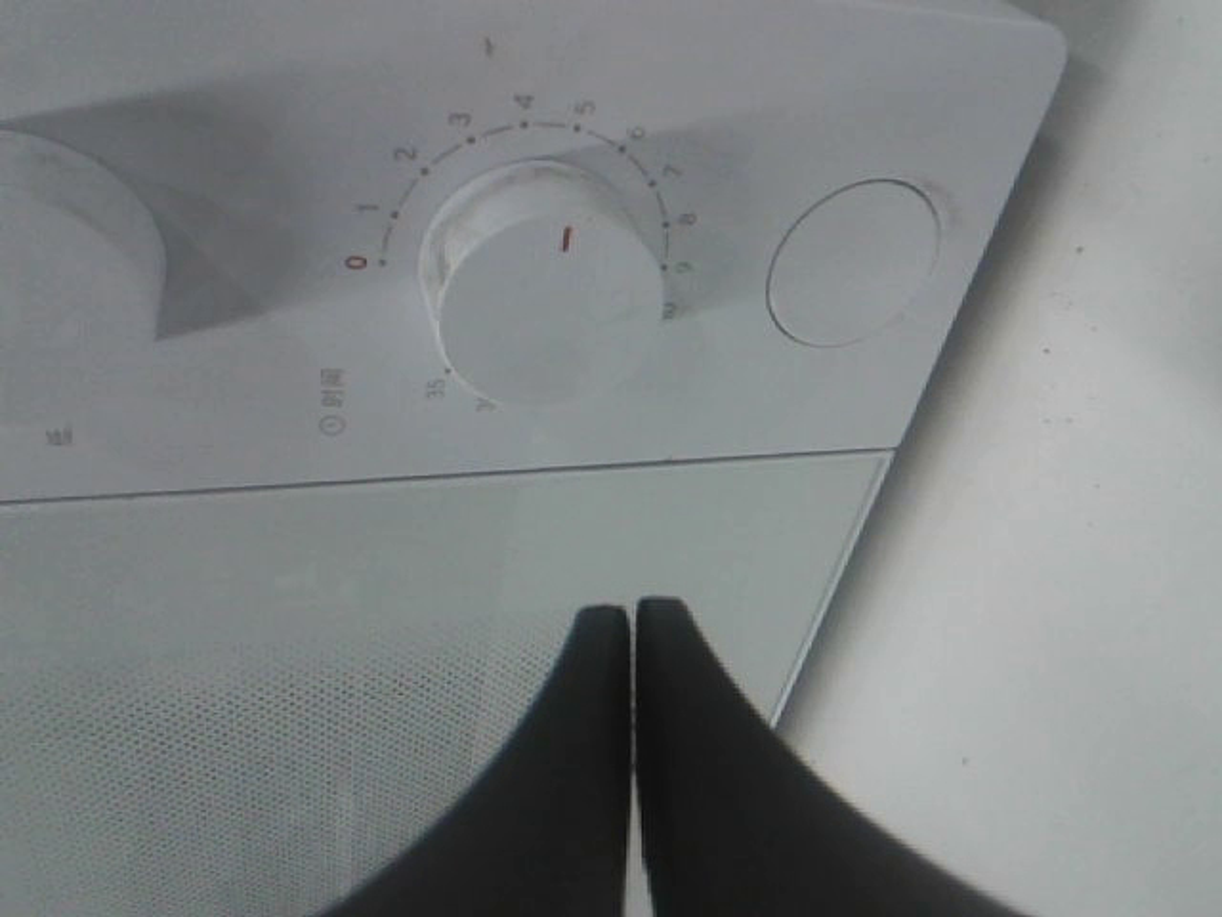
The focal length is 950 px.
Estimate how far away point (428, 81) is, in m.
0.134
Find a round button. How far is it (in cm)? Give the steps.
Location: (854, 260)
Edges: (784, 331), (920, 195)
Size in the image = sqrt((920 - 784)**2 + (331 - 195)**2) = 192 px
Physical size ~ 3.4 cm
Depth = focal length * physical size / size in the image = 950 * 3.4 / 192 = 16.8 cm
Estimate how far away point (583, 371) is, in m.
0.153
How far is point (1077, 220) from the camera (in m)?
0.184
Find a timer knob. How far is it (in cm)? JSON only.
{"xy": [545, 277], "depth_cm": 14.0}
